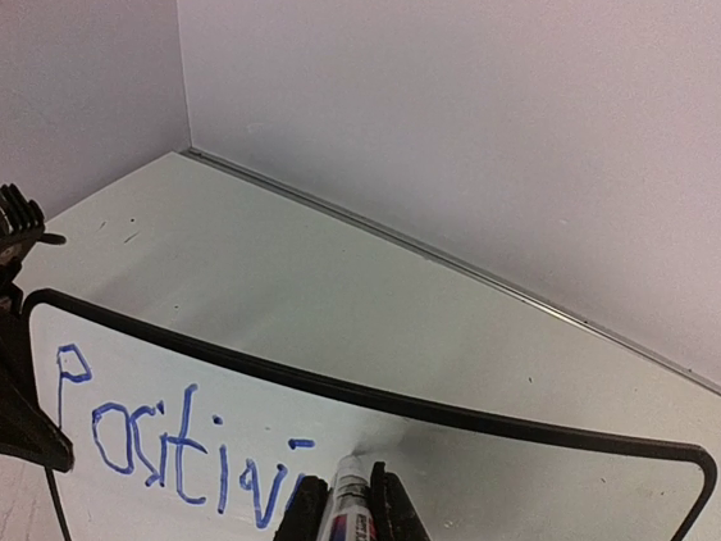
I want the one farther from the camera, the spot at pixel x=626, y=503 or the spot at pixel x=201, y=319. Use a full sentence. Of the spot at pixel x=626, y=503 and the spot at pixel x=201, y=319, the more distant from the viewpoint is the spot at pixel x=201, y=319.
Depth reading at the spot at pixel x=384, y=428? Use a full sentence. The spot at pixel x=384, y=428 is at a depth of 139 millimetres.
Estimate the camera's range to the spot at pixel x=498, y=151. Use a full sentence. The camera is separated from the spot at pixel x=498, y=151 by 438 millimetres.
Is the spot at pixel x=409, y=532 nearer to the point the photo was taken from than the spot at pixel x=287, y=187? Yep.
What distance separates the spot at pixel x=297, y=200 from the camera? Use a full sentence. The distance between the lens and the spot at pixel x=297, y=200 is 621 millimetres.
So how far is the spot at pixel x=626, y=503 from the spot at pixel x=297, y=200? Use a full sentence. The distance from the spot at pixel x=626, y=503 to the spot at pixel x=297, y=200 is 559 millimetres.
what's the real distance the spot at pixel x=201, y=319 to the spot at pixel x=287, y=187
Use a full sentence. In the real scene, the spot at pixel x=201, y=319 and the spot at pixel x=287, y=187 are separated by 294 millimetres, point to point.
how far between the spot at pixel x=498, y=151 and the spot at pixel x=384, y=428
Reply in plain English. Straight-line distance, the spot at pixel x=498, y=151 to the spot at pixel x=384, y=428: 373 millimetres.
